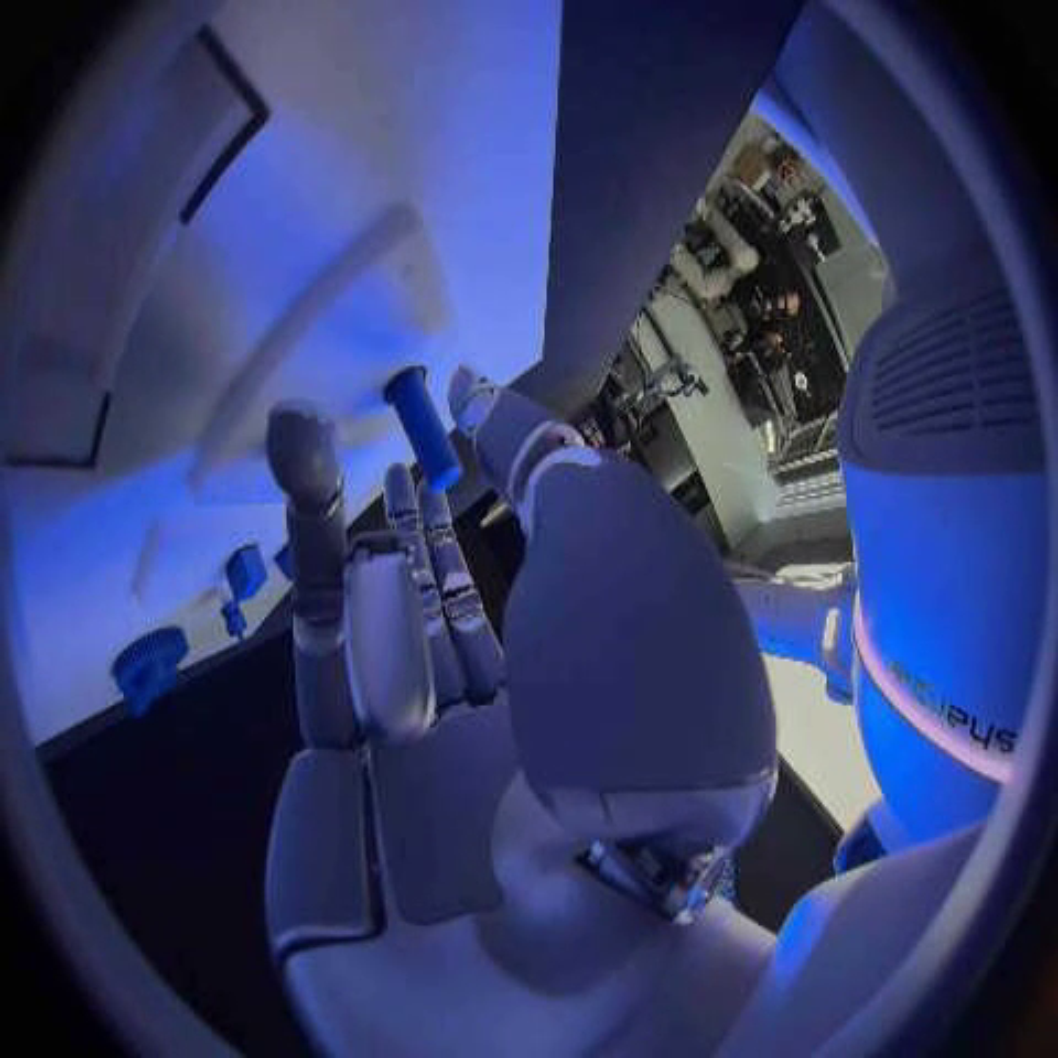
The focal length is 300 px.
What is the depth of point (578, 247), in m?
0.125
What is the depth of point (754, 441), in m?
2.404
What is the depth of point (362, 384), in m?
0.101
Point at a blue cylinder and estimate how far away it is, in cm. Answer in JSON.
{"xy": [406, 391], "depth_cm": 11.0}
